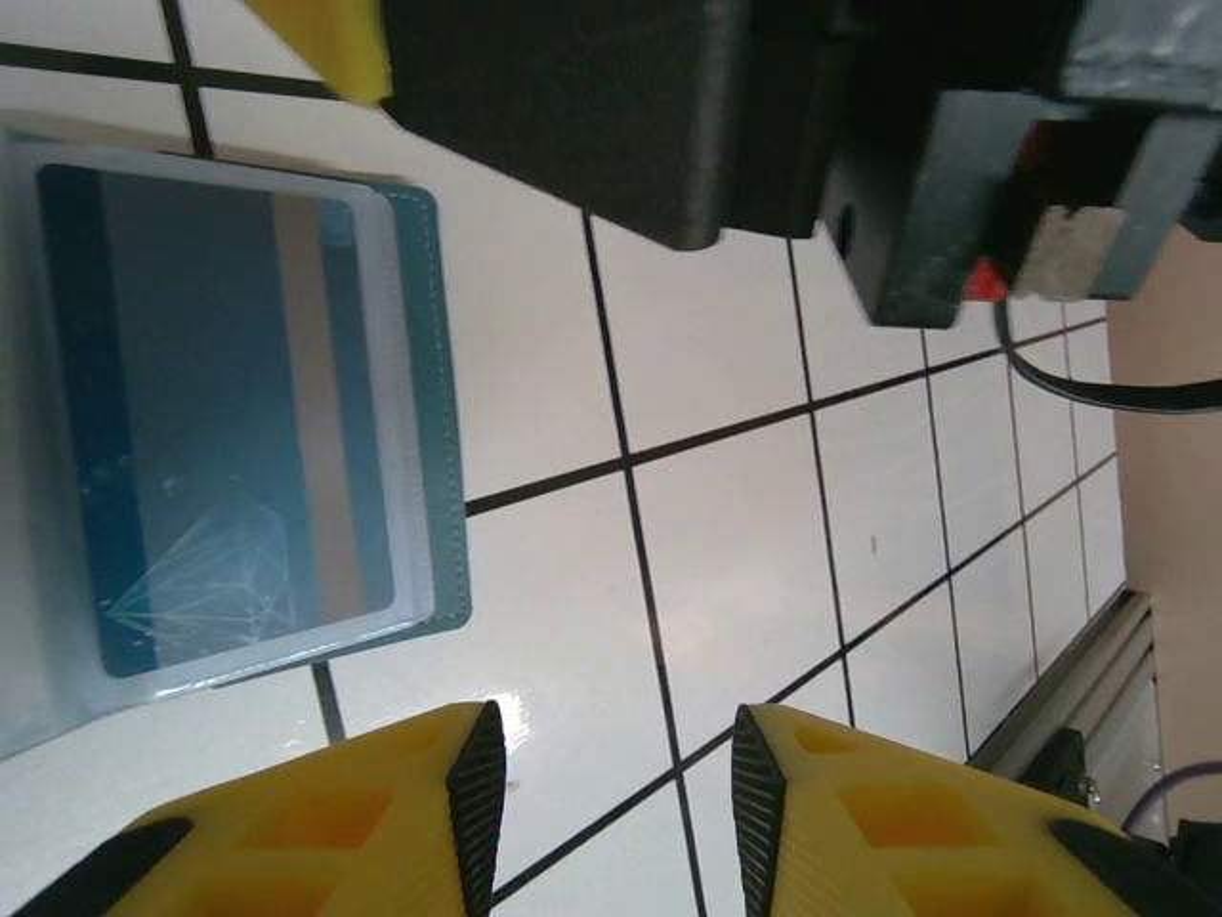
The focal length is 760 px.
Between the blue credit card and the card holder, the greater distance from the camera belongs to the card holder.
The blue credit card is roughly 54 mm across.
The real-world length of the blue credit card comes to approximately 86 mm.
